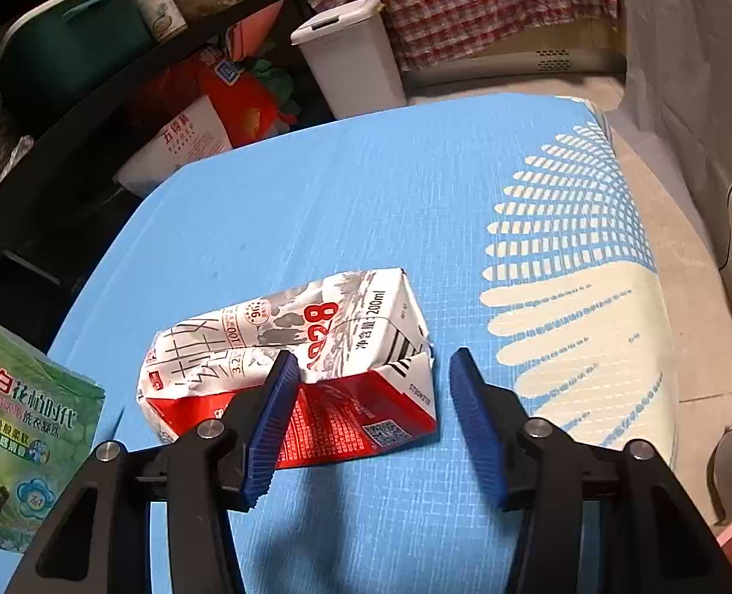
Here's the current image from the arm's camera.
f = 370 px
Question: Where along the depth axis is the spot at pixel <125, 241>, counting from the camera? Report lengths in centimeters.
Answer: approximately 32.8 cm

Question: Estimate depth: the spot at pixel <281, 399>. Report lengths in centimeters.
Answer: approximately 10.1 cm

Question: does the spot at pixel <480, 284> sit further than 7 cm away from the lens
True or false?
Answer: true

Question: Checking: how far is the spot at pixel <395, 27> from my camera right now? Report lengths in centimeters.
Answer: approximately 76.1 cm

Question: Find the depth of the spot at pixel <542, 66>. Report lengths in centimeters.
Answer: approximately 81.9 cm

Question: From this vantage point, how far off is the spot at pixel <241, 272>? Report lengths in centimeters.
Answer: approximately 22.1 cm

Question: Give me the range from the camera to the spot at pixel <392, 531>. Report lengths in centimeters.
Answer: approximately 10.9 cm

